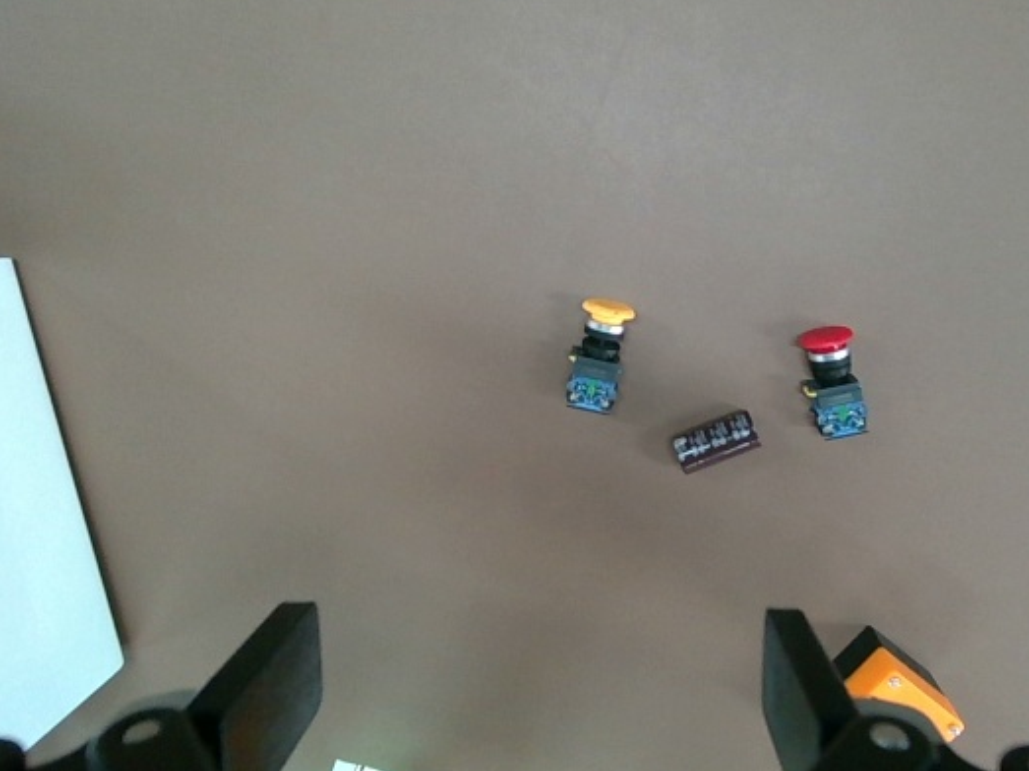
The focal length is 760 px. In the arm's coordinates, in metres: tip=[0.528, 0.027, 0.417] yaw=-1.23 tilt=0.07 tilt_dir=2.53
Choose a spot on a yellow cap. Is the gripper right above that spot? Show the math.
Yellow cap: pixel (605, 309)
Spot straight below the gripper: (611, 346)
Gap right in the picture ≈ -0.004 m
Gap up in the picture ≈ 0.028 m
Picture right, in the arm's axes = (cos(yaw), sin(yaw)) = (cos(-1.23), sin(-1.23)) = (0.334, -0.942)
Picture up, in the arm's axes = (-sin(yaw), cos(yaw)) = (0.942, 0.334)
Move = gap right × picture right + gap up × picture up = -0.004 × (0.334, -0.942) + 0.028 × (0.942, 0.334) = (0.025, 0.013) m
Target = tip + move = (0.528, 0.027) + (0.025, 0.013) = (0.553, 0.040) m
Distance to move = √(0.025² + 0.013²) = 0.028 m
Lined up (within 0.02 m)? 0.028 ≥ 0.02, so no
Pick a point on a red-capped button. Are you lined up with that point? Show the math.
Red-capped button: pixel (827, 339)
Spot straight below the gripper: (611, 346)
Gap right in the picture ≈ 0.154 m
Gap up in the picture ≈ 0.005 m
Picture right, in the arm's axes = (cos(yaw), sin(yaw)) = (cos(-1.23), sin(-1.23)) = (0.334, -0.942)
Picture up, in the arm's axes = (-sin(yaw), cos(yaw)) = (0.942, 0.334)
Move = gap right × picture right + gap up × picture up = 0.154 × (0.334, -0.942) + 0.005 × (0.942, 0.334) = (0.056, -0.143) m
Target = tip + move = (0.528, 0.027) + (0.056, -0.143) = (0.584, -0.116) m
Distance to move = √(0.056² + (-0.143)²) = 0.154 m
Lined up (within 0.02 m)? 0.154 ≥ 0.02, so no
